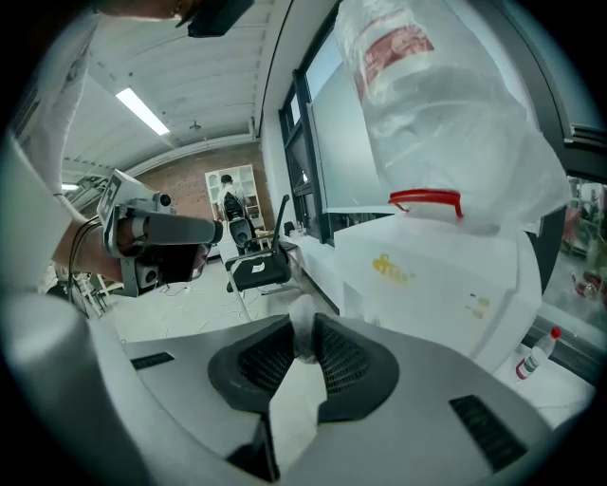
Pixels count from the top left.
Measured point to point, the black office chair at pixel x=255, y=271 and the point at x=240, y=165 are 2.86 metres apart.
Of the point at x=249, y=121 and the black office chair at pixel x=255, y=271, the more distant from the viewpoint is the point at x=249, y=121.
Along the camera's viewing axis, the point at x=283, y=139 is 2.14 metres out.
Checking the point at x=268, y=161 against the point at x=237, y=271, the farther from the camera turns out to be the point at x=268, y=161.
Of the two, the point at x=302, y=157 and the point at x=204, y=133, the farther is the point at x=204, y=133.
In the real scene, the point at x=237, y=271 and the point at x=302, y=157 are separated by 1.72 metres, point to point.
Straight-line distance, the point at x=204, y=133 to the point at x=268, y=161: 1.68 metres.
